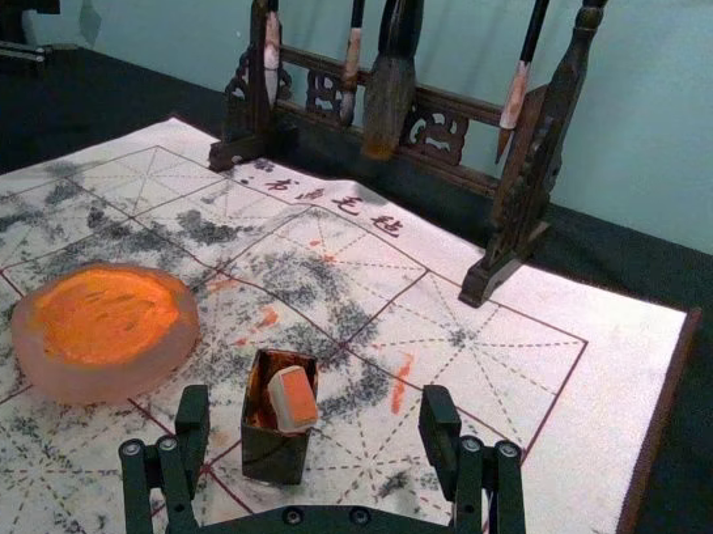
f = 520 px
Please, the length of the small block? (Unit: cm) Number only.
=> 2.3
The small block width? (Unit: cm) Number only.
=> 1.5
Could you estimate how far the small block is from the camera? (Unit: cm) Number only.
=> 17.4
